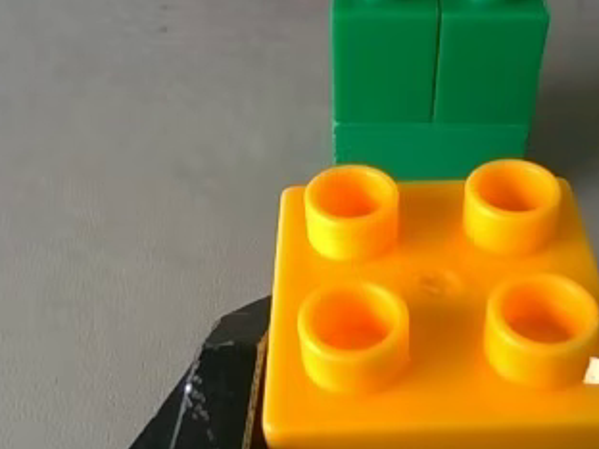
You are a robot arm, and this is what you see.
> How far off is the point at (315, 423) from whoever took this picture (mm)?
63 millimeters
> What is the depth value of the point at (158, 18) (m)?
0.195 meters
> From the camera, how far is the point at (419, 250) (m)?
0.077 meters
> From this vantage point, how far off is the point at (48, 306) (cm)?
13.0 centimeters
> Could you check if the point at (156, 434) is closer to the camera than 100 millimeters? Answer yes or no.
yes
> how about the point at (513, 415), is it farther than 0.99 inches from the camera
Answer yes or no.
yes
